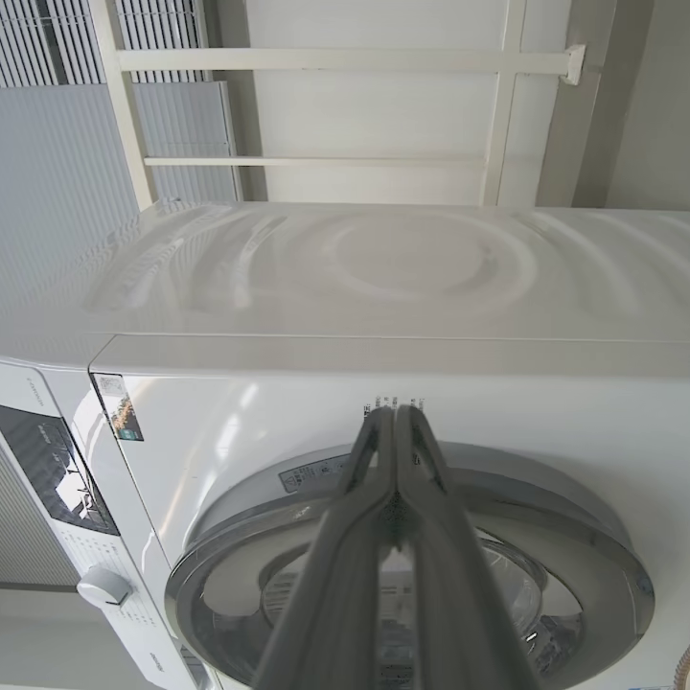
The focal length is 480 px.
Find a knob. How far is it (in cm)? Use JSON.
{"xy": [103, 586], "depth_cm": 46.6}
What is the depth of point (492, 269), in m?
0.44
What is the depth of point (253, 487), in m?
0.36
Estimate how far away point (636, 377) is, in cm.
31.2
